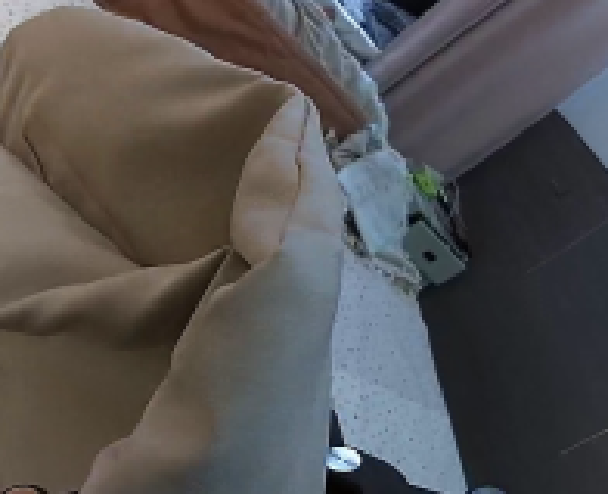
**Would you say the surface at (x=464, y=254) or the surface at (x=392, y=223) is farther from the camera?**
surface at (x=464, y=254)

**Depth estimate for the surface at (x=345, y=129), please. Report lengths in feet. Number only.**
3.7

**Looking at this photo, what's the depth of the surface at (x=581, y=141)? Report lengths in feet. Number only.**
6.2

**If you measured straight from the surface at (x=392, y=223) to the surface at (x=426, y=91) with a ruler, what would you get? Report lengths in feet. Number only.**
3.1

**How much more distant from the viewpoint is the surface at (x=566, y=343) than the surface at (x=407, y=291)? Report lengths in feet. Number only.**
1.6

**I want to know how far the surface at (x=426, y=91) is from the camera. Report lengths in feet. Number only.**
6.0

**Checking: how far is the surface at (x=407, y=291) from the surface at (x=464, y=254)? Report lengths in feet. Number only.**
3.2

